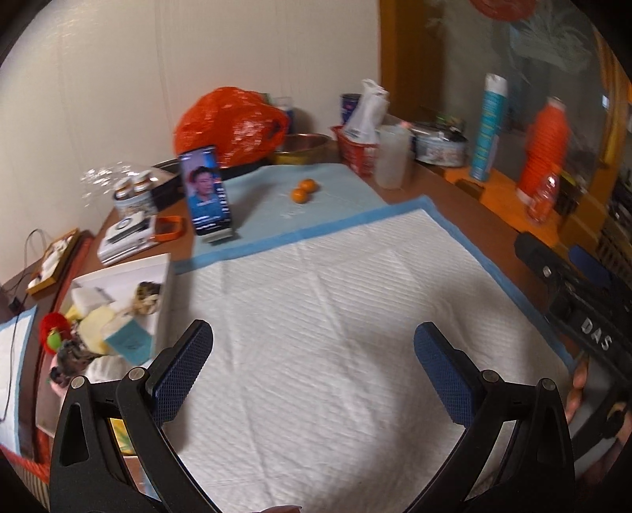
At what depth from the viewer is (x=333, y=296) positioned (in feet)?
1.055

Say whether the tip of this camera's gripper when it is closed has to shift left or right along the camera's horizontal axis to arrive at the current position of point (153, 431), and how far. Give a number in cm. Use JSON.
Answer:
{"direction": "left", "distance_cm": 4.1}

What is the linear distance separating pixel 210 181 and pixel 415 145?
615 mm

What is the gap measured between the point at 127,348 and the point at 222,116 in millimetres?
529

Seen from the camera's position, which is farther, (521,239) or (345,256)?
(345,256)

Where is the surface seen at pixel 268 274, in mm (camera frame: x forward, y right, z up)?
(356, -66, -25)

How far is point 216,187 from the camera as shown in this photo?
40.5 cm

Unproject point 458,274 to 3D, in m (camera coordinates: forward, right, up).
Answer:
(0.336, 0.229, -0.027)

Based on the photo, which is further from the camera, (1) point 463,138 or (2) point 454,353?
(1) point 463,138

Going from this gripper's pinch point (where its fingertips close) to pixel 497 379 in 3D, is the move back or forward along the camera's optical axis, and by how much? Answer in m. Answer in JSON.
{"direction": "back", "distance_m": 0.072}

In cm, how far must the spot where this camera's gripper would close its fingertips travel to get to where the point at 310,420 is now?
14.7

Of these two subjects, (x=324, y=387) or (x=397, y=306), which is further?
(x=397, y=306)

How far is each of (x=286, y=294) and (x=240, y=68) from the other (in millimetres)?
733

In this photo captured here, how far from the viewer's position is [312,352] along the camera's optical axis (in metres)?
0.262

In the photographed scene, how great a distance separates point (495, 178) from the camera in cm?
60.6

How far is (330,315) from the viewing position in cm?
29.9

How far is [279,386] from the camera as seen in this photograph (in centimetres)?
23.2

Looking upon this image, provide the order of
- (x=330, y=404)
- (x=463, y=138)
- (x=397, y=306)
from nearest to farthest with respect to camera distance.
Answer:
(x=330, y=404) < (x=397, y=306) < (x=463, y=138)

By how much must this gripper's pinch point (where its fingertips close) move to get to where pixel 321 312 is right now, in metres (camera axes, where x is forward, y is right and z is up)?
(0.172, 0.011, -0.035)

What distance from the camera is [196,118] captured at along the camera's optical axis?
48.1 cm

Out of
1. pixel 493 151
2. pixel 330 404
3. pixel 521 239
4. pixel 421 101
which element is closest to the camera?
pixel 521 239

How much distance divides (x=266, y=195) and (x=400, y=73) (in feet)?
2.255

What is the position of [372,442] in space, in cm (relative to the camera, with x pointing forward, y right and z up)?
(18.0, 5.7, -17.9)

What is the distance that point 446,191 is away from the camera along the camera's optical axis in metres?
0.540

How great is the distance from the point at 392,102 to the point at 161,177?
820 mm

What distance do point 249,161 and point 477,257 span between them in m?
0.542

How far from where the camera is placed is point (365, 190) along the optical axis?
540 mm
